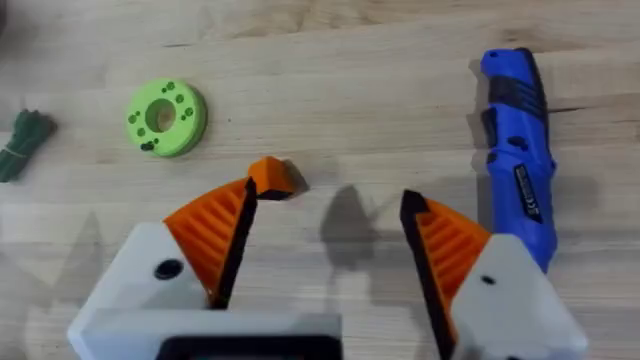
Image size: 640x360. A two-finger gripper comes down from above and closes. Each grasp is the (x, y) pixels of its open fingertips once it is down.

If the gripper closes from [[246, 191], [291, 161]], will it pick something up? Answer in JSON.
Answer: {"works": true}

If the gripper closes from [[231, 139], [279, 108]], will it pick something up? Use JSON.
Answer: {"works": false, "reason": "misses"}

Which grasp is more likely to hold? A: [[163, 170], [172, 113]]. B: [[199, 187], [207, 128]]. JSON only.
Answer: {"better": "A", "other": "finger_hits_object"}

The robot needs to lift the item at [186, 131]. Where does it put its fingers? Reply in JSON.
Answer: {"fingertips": [[169, 120], [187, 75]]}

